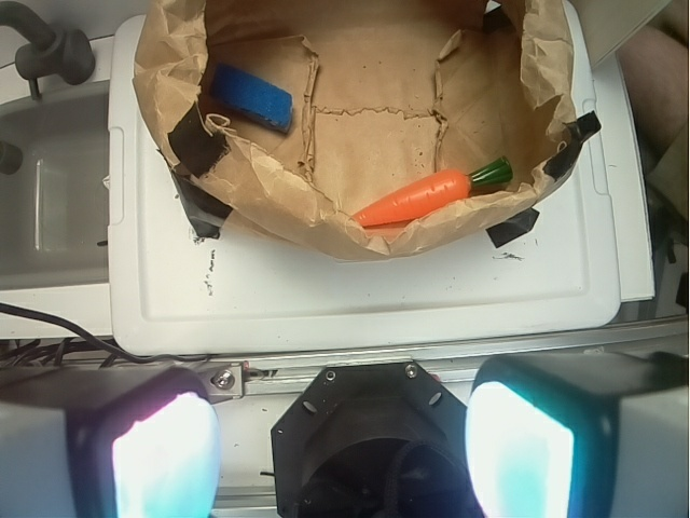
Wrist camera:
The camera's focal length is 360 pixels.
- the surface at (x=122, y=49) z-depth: 30.3 centimetres
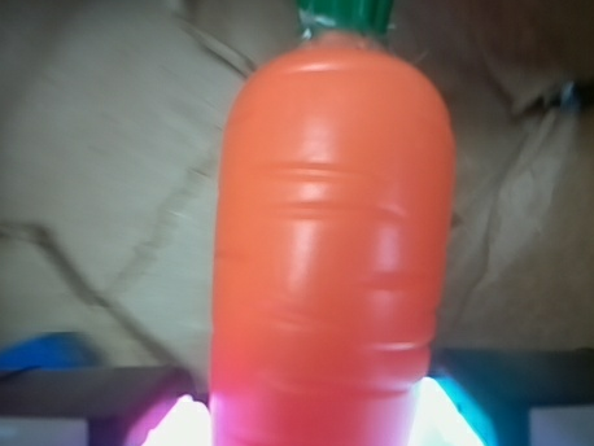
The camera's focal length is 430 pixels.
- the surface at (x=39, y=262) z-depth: 16.7 centimetres
